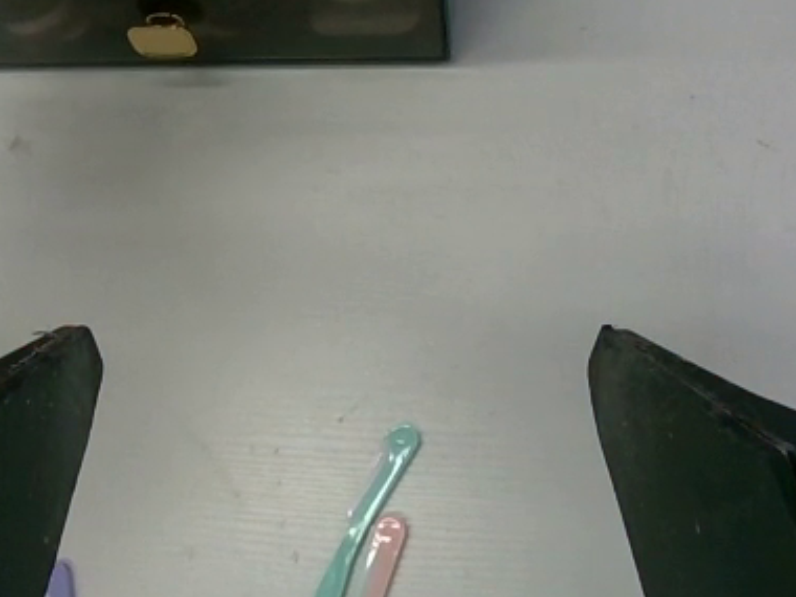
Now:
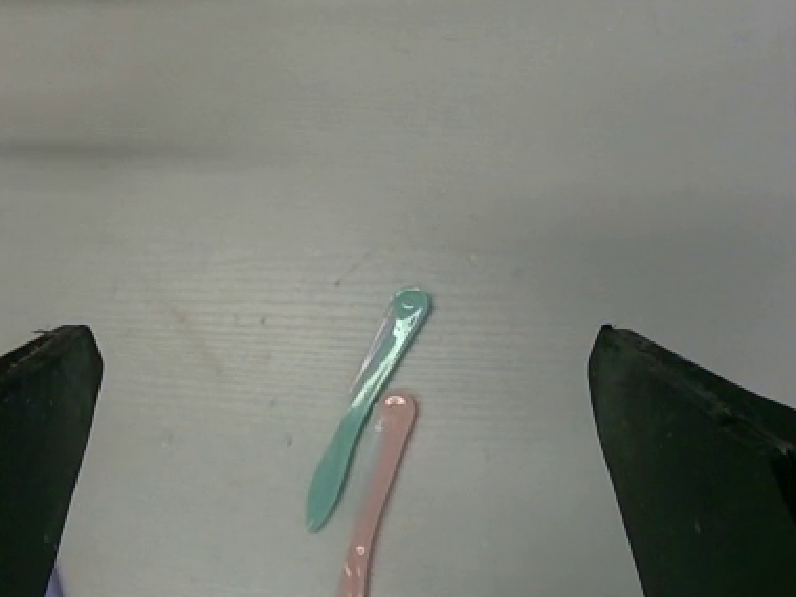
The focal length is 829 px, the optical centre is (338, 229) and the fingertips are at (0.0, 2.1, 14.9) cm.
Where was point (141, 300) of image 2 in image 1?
[169, 429]
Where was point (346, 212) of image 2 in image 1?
[349, 359]
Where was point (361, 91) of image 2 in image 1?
[363, 256]
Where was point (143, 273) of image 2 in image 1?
[172, 406]
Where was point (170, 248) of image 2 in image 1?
[197, 384]
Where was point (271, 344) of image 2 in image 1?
[282, 472]
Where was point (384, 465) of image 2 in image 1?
[378, 580]
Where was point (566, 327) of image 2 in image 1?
[535, 462]
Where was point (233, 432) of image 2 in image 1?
[247, 549]
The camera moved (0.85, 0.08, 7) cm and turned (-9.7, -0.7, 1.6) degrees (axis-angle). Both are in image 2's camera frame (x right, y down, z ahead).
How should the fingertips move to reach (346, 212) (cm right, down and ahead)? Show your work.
Match in image 1: (349, 359)
Lens distortion: small
Corrected for the turn = (349, 359) rotated by (9.7, 0.7, -1.6) degrees = (361, 217)
Shift in x = 361 - 346 = 15 px
Pixels from centre = 361 - 338 = 23 px
Depth = (focal length × move right - pixels from centre × move ahead) / shift = (829 × 0.85 - 23 × 7) / 15 = (704.65 - 161) / 15 = 543.65 / 15 = 36.2 cm
Right of the camera = (x - centre x) × depth / focal length = (346 - 338) × 36.2 / 829 = 0.3 cm
Down from the camera = (y - centre y) × depth / focal length = (212 - 229) × 36.2 / 829 = -0.7 cm
Offset = (right, down, depth) - fingertips = (0.3, -0.7, 36.2) - (0.0, 2.1, 14.9) = (0.3, -2.8, 21.3) cm
Between the fingers? no
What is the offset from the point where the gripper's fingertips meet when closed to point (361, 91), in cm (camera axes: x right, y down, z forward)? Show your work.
Match in image 1: (363, 256)
Lens distortion: small
Corrected for the turn = (363, 256) rotated by (9.7, 0.7, -1.6) degrees = (372, 114)
Shift in y = 114 - 91 = 23 px
Pixels from centre = 114 - 229 = -115 px
Depth = (focal length × move down - pixels from centre × move ahead) / shift = (829 × 0.08 - (-115) × 7) / 23 = (66.32 - (-805)) / 23 = 871.32 / 23 = 37.9 cm
Right of the camera = (x - centre x) × depth / focal length = (361 - 338) × 37.9 / 829 = 1.1 cm
Down from the camera = (y - centre y) × depth / focal length = (91 - 229) × 37.9 / 829 = -6.3 cm
Offset = (right, down, depth) - fingertips = (1.1, -6.3, 37.9) - (0.0, 2.1, 14.9) = (1.1, -8.4, 23.0) cm
Between the fingers? no
